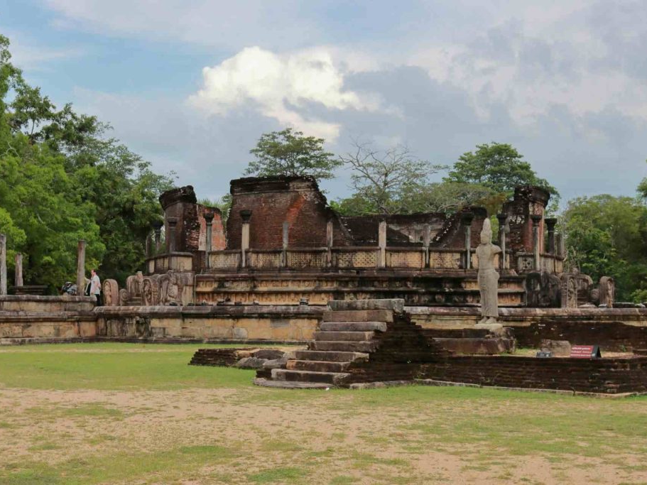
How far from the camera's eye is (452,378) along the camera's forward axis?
11609mm

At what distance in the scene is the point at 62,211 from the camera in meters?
31.6

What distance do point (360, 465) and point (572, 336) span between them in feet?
33.5

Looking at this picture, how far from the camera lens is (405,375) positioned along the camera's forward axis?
1161cm

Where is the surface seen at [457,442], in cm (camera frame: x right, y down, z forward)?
(113, 169, 721)

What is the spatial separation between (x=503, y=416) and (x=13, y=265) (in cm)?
2470

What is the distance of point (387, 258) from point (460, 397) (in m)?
15.1

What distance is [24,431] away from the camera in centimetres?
765

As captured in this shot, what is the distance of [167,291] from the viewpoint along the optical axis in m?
25.2

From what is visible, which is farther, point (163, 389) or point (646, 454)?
point (163, 389)

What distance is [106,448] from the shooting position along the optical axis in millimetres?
6922

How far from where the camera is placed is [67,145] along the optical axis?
4159 centimetres

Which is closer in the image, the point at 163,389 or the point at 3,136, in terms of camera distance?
the point at 163,389

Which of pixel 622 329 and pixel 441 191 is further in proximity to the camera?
pixel 441 191

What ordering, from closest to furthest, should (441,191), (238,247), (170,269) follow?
(170,269), (238,247), (441,191)

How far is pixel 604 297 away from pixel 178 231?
52.1 ft

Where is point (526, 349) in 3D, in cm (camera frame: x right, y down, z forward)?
(370, 194, 1549)

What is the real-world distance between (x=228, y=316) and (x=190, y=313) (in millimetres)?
1012

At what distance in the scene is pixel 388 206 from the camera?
5201 cm

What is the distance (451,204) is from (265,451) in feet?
147

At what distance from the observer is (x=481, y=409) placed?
9133 millimetres

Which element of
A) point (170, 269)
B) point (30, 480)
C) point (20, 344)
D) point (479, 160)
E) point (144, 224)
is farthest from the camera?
point (479, 160)

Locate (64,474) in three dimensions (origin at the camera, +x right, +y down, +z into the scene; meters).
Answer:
(-1.81, 1.62, 5.95)
